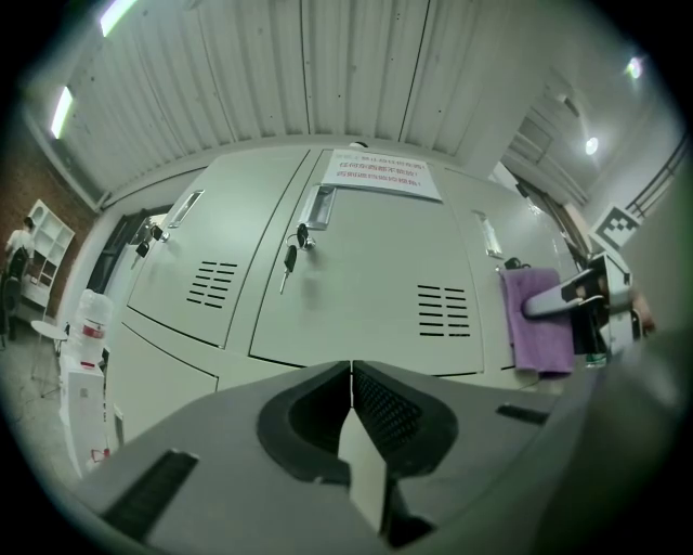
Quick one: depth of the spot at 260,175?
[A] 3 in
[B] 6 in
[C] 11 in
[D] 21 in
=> C
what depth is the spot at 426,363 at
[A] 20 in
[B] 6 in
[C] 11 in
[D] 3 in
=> B
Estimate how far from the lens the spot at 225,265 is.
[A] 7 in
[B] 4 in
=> A
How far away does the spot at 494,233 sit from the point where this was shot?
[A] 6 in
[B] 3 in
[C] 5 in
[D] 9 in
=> D
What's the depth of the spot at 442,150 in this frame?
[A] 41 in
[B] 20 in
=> A
